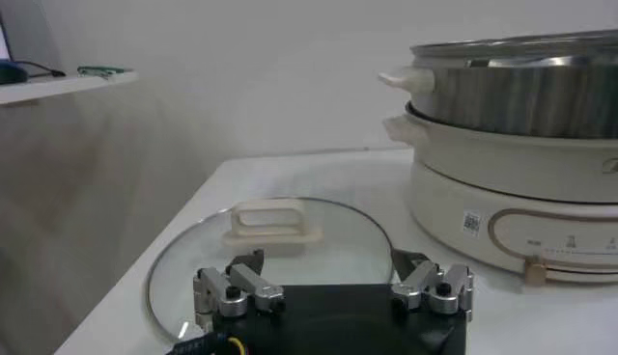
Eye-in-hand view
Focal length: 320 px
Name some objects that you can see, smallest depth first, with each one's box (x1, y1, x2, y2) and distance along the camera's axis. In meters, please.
- glass pot lid: [411, 30, 618, 59]; 0.223 m
- stainless steel steamer pot: [380, 30, 618, 139]; 0.233 m
- white electric cooker: [380, 31, 618, 284]; 0.259 m
- glass pot lid: [145, 198, 393, 341]; 0.388 m
- green object: [77, 66, 131, 78]; 0.501 m

